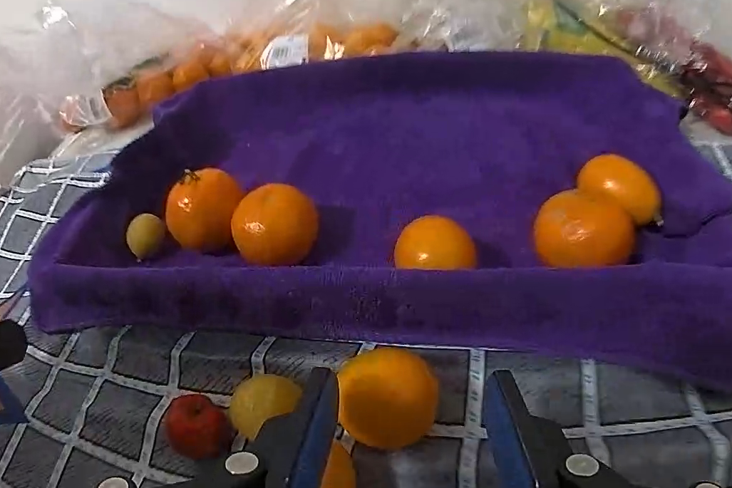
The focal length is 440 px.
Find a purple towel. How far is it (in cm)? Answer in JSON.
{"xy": [474, 139], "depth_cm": 25.6}
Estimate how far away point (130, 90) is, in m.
0.351
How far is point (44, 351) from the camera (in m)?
0.178
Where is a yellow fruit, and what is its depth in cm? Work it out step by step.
Position in the image: (387, 390)
Edge pixels: (388, 347), (388, 449)
Size in the image = 449 - 347 = 102 px
Physical size: about 3.3 cm
Distance = focal length * physical size / size in the image = 440 * 3.3 / 102 = 14.2 cm
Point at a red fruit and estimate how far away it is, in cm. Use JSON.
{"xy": [197, 429], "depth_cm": 13.5}
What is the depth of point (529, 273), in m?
0.143
